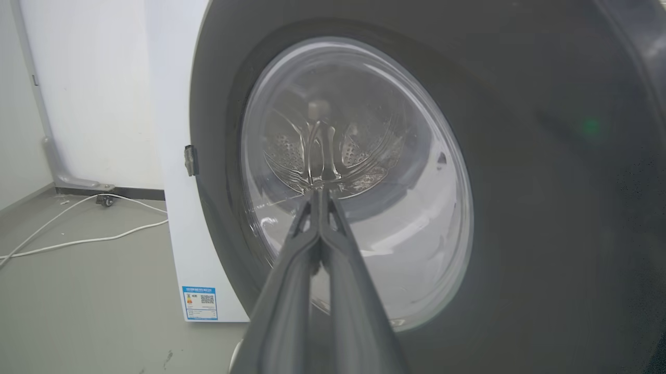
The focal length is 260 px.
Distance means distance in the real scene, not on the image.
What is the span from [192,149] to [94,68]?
81.2cm

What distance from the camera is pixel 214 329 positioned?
1.957 ft

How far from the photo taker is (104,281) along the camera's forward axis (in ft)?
2.23

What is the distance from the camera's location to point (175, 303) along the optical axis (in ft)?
2.13

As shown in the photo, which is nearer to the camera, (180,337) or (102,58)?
(180,337)

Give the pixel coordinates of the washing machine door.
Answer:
[520, 218]

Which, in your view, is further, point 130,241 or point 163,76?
point 130,241

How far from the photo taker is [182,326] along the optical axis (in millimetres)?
595

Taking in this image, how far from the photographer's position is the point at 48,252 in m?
0.73

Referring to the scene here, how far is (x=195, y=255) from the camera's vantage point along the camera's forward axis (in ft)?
1.64

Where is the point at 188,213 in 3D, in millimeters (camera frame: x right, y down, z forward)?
(-259, 61, 460)

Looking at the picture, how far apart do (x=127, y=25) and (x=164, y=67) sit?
0.68m

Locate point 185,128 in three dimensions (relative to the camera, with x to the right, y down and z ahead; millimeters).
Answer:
(-226, -82, 394)

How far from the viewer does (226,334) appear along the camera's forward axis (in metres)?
0.59

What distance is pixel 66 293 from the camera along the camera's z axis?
628mm

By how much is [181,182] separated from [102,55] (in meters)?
0.76

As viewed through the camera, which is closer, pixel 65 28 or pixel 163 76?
pixel 163 76

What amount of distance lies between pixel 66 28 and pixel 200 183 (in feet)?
3.00
